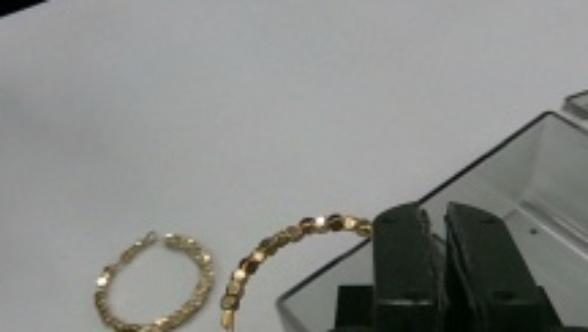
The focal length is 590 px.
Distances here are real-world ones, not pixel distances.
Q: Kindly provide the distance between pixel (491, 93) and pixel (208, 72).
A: 14.7 centimetres
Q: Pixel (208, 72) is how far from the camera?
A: 32.6 centimetres
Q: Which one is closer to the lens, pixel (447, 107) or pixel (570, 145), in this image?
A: Pixel (570, 145)
